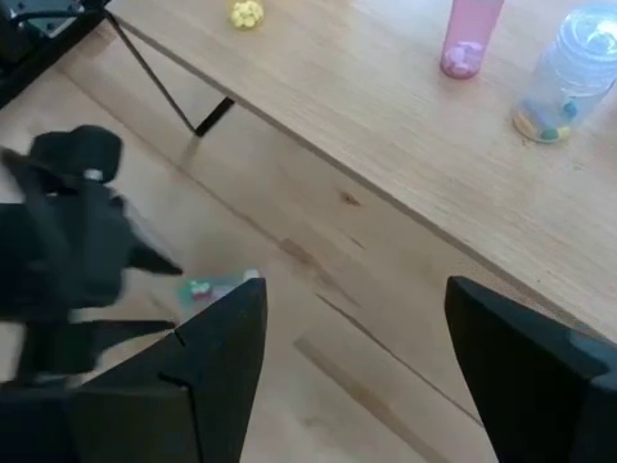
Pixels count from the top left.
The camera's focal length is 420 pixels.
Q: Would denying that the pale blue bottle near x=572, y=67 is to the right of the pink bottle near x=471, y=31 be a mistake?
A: Yes
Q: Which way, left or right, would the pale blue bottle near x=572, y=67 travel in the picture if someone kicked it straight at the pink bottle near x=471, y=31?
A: Left
